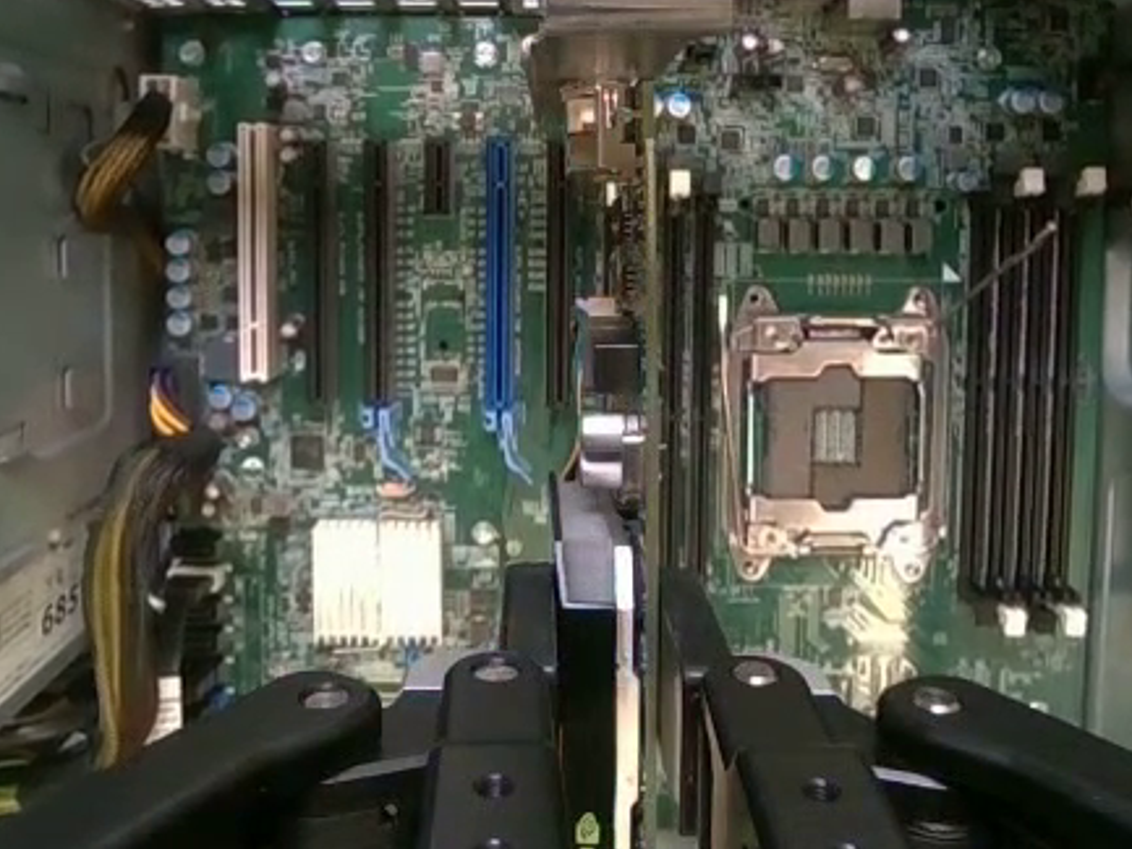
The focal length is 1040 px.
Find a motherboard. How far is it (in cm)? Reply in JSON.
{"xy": [850, 218], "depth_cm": 34.6}
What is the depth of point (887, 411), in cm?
35.1
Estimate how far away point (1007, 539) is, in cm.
35.3
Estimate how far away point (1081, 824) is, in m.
0.092
